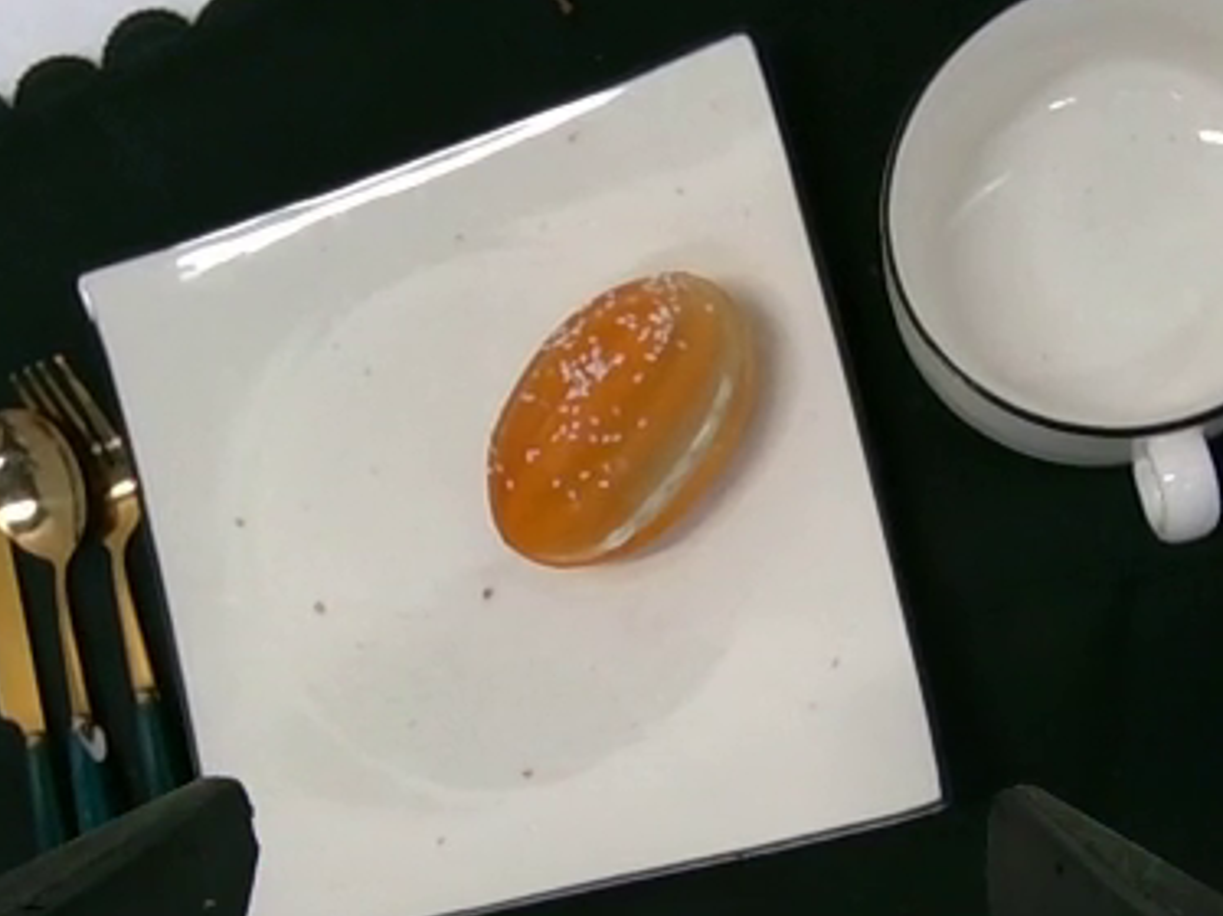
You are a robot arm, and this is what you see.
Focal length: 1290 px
Shooting from very close at one fixed distance, which of the orange bun or the white square plate seen at column 439, row 724 would need fewer photos stitched together to cover all of it?
the orange bun
If you rescaled a life-size picture of the orange bun to the real size of the white square plate seen at column 439, row 724, would it get bigger?
yes
With col = int(2 * x / width), which index would the white two-handled bowl seen at column 1126, row 201 get, column 0 or column 1?
column 1
